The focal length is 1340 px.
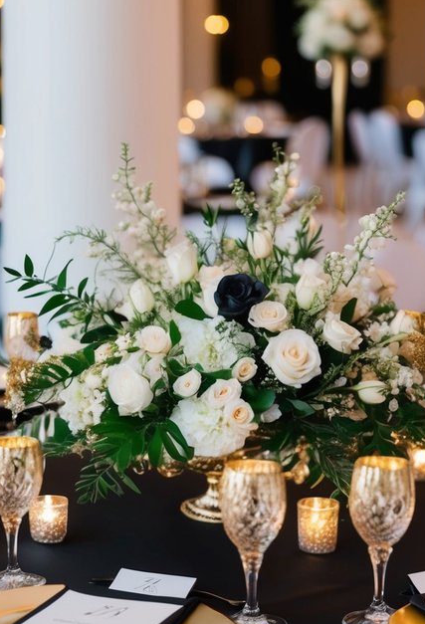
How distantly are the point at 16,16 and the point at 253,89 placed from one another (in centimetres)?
1435

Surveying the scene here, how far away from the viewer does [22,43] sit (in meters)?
3.82

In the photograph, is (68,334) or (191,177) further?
(191,177)

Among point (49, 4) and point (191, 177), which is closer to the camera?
point (49, 4)

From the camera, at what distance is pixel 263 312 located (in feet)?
5.99

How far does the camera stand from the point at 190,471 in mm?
2399

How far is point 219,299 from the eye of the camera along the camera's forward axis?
6.01 ft

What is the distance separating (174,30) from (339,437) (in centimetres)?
231

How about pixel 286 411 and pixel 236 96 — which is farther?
pixel 236 96

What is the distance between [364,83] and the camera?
18959 mm

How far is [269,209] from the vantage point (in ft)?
6.89

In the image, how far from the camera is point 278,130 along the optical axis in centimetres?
1241

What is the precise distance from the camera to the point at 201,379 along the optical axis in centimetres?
182

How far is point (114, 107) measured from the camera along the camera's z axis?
12.5 feet

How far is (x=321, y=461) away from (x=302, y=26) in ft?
18.8

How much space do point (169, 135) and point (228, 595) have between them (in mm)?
2310

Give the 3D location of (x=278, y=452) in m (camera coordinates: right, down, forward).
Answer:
(0.09, 0.20, 1.90)

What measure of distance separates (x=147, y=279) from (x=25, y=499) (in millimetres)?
424

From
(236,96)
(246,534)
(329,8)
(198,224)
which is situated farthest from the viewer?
(236,96)

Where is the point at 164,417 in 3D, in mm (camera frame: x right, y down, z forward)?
(-66, 146, 1849)

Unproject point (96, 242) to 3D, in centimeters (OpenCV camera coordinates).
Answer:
(-17, -10, 199)

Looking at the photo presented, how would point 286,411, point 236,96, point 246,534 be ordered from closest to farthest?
point 246,534 → point 286,411 → point 236,96

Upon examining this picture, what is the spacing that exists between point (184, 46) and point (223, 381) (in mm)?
14202
